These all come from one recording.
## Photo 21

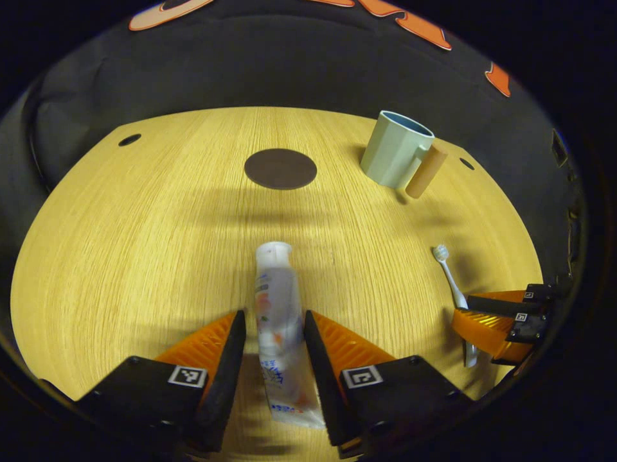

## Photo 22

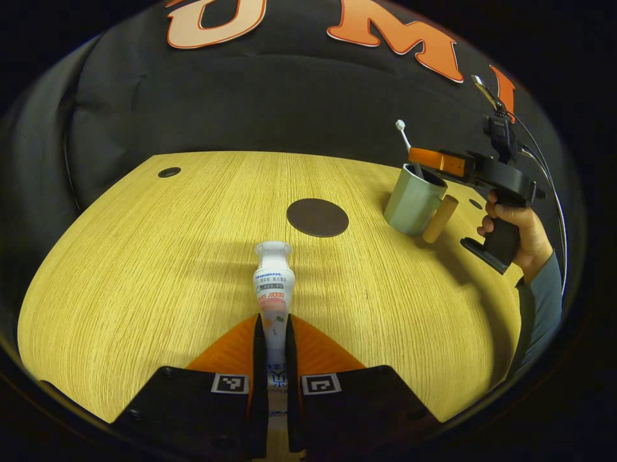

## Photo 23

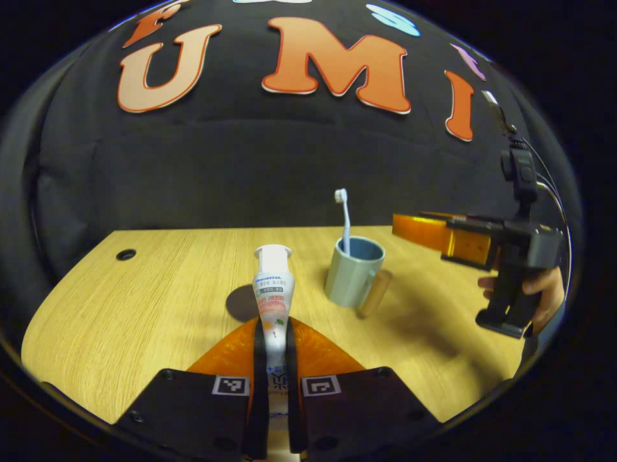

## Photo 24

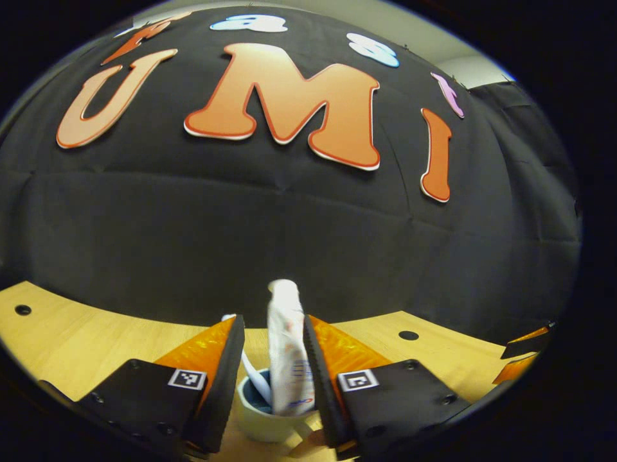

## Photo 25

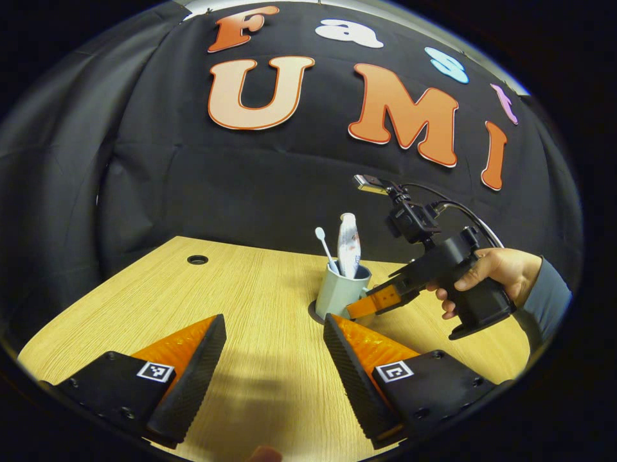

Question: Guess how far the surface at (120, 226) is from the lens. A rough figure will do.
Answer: 45 cm from the camera.

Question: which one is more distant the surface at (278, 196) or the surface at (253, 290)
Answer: I think the surface at (278, 196).

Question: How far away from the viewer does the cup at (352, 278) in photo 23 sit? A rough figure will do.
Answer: Estimated at 30 cm.

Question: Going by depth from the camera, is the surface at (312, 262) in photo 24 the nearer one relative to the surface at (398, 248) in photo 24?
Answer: Yes

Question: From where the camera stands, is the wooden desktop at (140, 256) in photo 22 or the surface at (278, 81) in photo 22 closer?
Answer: the wooden desktop at (140, 256) in photo 22

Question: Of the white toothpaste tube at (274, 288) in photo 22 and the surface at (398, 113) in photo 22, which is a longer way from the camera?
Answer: That would be the surface at (398, 113) in photo 22.

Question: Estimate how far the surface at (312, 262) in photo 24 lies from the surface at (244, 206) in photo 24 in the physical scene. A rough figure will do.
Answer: Close to 18 cm.

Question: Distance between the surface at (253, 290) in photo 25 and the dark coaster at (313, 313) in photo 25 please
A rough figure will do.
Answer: Close to 14 cm.

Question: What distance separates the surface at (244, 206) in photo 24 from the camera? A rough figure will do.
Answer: 34 cm, roughly.

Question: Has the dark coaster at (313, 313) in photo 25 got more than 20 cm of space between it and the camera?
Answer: Yes

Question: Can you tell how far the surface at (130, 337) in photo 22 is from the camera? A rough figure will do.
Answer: It's roughly 14 cm from the lens.

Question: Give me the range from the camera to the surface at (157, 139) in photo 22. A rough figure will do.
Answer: It's 50 cm away.

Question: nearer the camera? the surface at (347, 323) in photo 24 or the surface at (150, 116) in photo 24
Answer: The surface at (150, 116) in photo 24 is nearer.

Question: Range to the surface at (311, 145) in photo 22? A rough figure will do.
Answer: Close to 60 cm.

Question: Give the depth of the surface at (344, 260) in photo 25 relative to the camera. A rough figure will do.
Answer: It's 33 cm away.

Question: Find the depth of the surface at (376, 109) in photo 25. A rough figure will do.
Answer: Roughly 50 cm.

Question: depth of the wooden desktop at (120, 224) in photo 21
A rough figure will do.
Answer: 15 cm, roughly.

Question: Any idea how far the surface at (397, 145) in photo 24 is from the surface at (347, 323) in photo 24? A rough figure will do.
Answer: Approximately 53 cm.

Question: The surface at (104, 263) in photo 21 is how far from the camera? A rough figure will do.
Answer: The surface at (104, 263) in photo 21 sits about 12 cm away.

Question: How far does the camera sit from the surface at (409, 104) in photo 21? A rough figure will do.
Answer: Approximately 38 cm.

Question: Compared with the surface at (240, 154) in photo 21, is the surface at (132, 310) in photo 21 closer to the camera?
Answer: Yes

